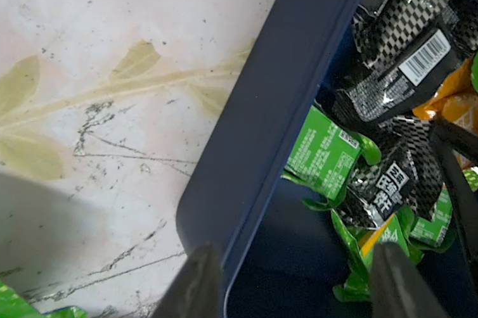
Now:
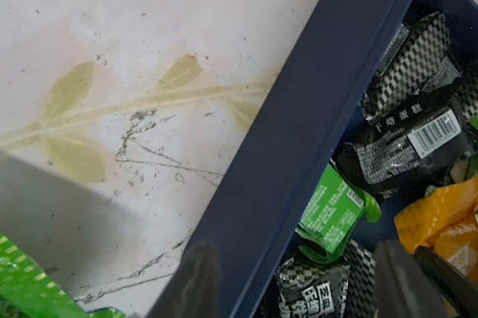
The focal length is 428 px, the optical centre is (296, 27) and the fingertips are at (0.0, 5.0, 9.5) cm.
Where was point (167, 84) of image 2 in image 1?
[123, 73]
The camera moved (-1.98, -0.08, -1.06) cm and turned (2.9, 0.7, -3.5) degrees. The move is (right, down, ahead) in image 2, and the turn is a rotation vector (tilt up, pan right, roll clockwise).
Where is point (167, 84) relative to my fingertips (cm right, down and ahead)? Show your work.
Same point in image 1: (123, 73)
Lens distortion: small
Without the rotation = (123, 73) rotated by (-2.9, -0.7, 3.5) degrees = (113, 84)
Parallax in x = 113 - 167 = -54 px
Pixels from centre = 113 - 296 = -183 px
Depth = (focal length × move right - pixels from centre × move ahead) / parallax = (428 × (-1.98) - (-183) × (-1.06)) / (-54) = (-847.44 - 193.98) / (-54) = -1041.42 / (-54) = 19.3 cm
Right of the camera ≈ -5.8 cm
Down from the camera ≈ 2.4 cm
From the fingertips = (right, down, depth) - fingertips = (-5.8, 2.4, 19.3) - (0.0, 5.0, 9.5) = (-5.8, -2.6, 9.8) cm
Would closing now pinch that exact spot? no
